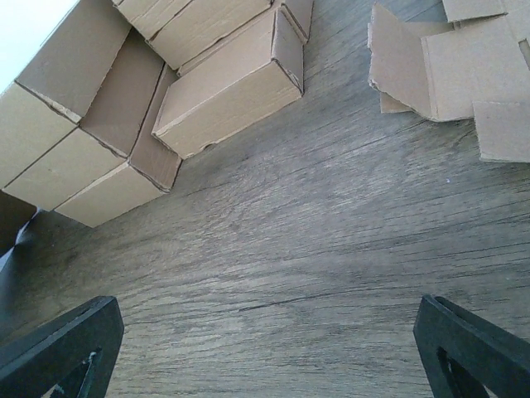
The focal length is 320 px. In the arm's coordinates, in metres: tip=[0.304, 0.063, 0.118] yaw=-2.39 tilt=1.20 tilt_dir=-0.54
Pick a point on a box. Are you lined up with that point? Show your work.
Box: at (48, 99)
Where the gripper would land if lowered straight down: (392, 375)
Error right in the picture ~ -0.213 m
Error up in the picture ~ 0.228 m
Picture right, in the arm's axes = (cos(yaw), sin(yaw)) = (cos(-2.39), sin(-2.39)) = (-0.731, -0.683)
Picture up, in the arm's axes = (-sin(yaw), cos(yaw)) = (0.683, -0.731)
Move = error right * picture right + error up * picture up = -0.213 * (-0.731, -0.683) + 0.228 * (0.683, -0.731) = (0.311, -0.021) m
Goal = tip + move = (0.304, 0.063) + (0.311, -0.021) = (0.615, 0.042) m
Distance to move = sqrt(0.311**2 + (-0.021)**2) = 0.312 m
Lined up (within 0.02 m)? 0.312 >= 0.02, so no
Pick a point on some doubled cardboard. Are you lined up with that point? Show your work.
Doubled cardboard: at (299, 12)
Where the gripper would land if lowered straight down: (392, 375)
Error right in the picture ~ -0.005 m
Error up in the picture ~ 0.368 m
Picture right, in the arm's axes = (cos(yaw), sin(yaw)) = (cos(-2.39), sin(-2.39)) = (-0.731, -0.683)
Picture up, in the arm's axes = (-sin(yaw), cos(yaw)) = (0.683, -0.731)
Move = error right * picture right + error up * picture up = -0.005 * (-0.731, -0.683) + 0.368 * (0.683, -0.731) = (0.255, -0.266) m
Goal = tip + move = (0.304, 0.063) + (0.255, -0.266) = (0.559, -0.203) m
Distance to move = sqrt(0.255**2 + (-0.266)**2) = 0.368 m
Lined up (within 0.02 m)? 0.368 >= 0.02, so no
